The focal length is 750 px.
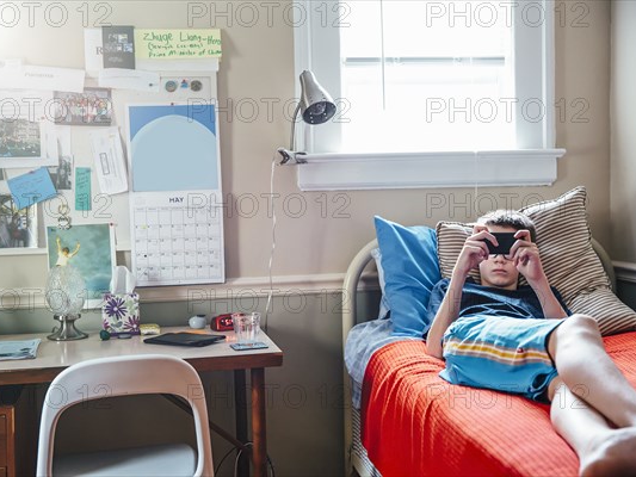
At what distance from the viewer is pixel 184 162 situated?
2467mm

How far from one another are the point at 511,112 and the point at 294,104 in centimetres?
79

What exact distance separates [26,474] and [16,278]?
0.64 m

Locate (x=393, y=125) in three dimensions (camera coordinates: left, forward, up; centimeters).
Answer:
(-26, 264, 40)

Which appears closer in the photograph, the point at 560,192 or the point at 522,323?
the point at 522,323

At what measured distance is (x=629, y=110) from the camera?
8.62ft

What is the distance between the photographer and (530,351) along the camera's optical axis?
167 centimetres

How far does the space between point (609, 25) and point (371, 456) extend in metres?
1.78

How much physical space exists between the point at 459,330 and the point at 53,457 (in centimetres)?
101

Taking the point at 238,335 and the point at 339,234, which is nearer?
the point at 238,335

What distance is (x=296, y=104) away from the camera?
2540mm

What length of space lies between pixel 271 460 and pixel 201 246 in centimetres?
78

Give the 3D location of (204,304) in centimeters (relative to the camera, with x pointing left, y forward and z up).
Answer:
(38, 250, -22)

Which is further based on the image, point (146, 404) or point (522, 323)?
point (146, 404)

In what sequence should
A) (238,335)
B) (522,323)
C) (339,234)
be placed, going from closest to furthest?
(522,323)
(238,335)
(339,234)

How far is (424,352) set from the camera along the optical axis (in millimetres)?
2029

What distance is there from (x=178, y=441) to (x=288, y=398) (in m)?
0.39

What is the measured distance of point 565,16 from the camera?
271cm

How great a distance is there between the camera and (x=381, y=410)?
197 cm

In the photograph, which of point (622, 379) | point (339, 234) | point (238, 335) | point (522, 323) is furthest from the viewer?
point (339, 234)

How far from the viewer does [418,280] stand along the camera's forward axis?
7.57ft

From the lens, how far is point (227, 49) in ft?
8.19

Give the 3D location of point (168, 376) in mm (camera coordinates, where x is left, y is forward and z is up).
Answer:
(324, 1625, -300)
